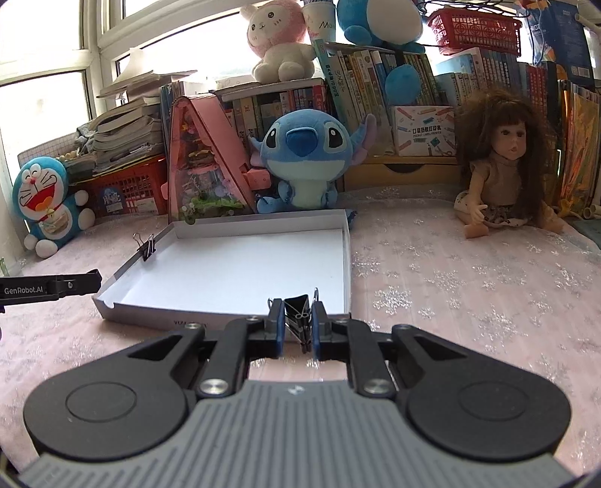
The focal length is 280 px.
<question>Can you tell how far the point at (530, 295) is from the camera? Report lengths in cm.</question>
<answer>The depth is 23.2 centimetres.</answer>
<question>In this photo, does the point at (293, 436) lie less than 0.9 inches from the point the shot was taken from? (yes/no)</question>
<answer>no</answer>
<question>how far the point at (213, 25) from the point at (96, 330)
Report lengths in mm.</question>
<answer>roughly 777 millimetres</answer>
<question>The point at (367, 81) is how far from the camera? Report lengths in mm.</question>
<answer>Roughly 487 millimetres.</answer>
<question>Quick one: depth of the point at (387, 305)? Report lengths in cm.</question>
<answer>That's 27.2 centimetres.</answer>
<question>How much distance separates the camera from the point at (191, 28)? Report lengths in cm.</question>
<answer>Maybe 59.8 centimetres.</answer>
